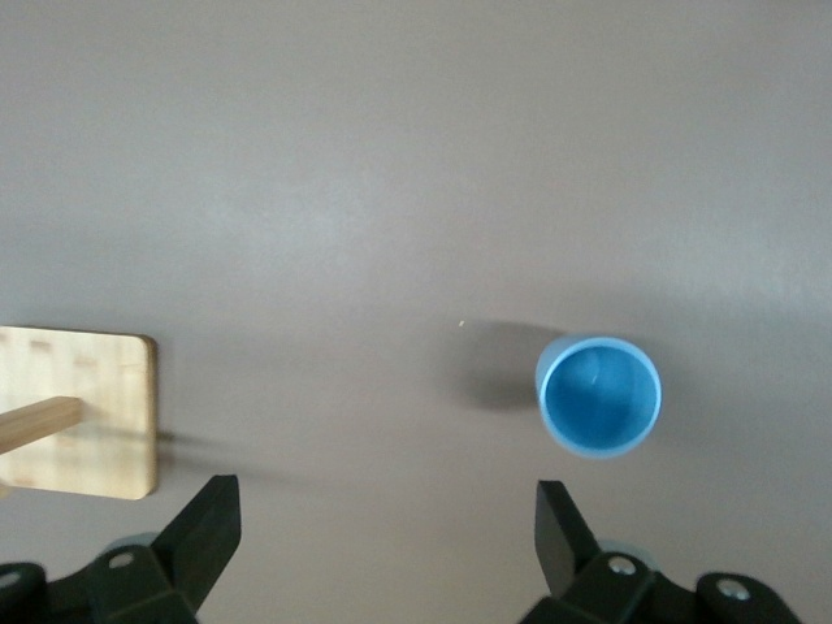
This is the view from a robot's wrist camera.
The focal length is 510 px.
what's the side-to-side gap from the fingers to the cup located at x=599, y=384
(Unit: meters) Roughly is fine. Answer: 0.16 m right
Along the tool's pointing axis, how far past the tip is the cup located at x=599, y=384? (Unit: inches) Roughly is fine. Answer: 10 in
